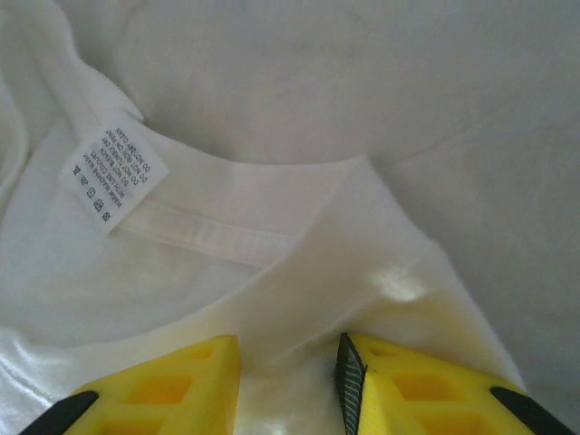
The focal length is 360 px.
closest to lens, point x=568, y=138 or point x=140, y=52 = point x=568, y=138
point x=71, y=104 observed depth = 0.137 m
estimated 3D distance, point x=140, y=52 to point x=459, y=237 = 0.118 m
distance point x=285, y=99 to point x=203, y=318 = 0.065 m
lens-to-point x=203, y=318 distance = 0.100 m
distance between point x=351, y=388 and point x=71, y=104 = 0.140 m
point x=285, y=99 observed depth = 0.096 m
